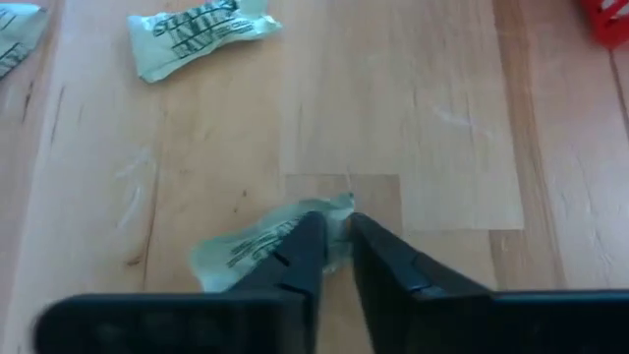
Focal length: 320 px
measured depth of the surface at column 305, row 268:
0.07 m
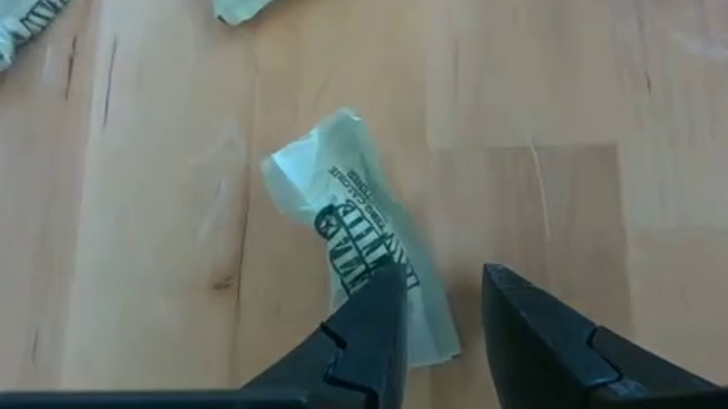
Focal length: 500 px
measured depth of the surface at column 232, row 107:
0.13 m
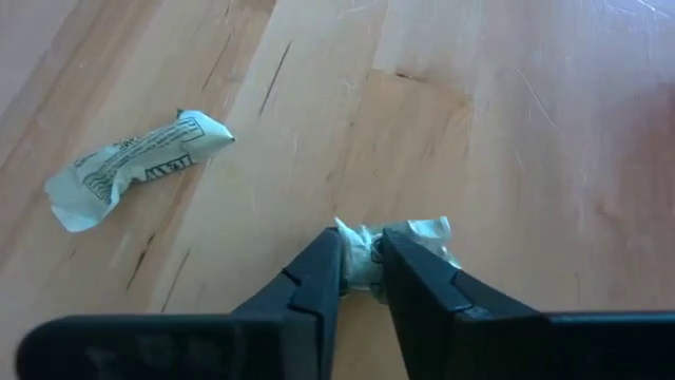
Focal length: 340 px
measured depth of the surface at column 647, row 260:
0.12 m
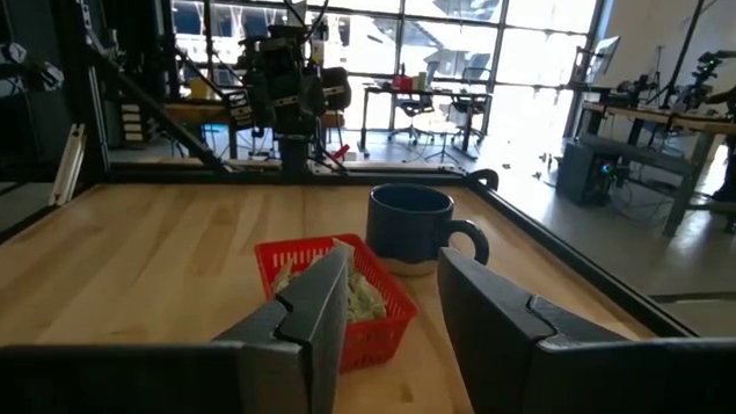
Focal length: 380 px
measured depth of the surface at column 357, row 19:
4.14 m
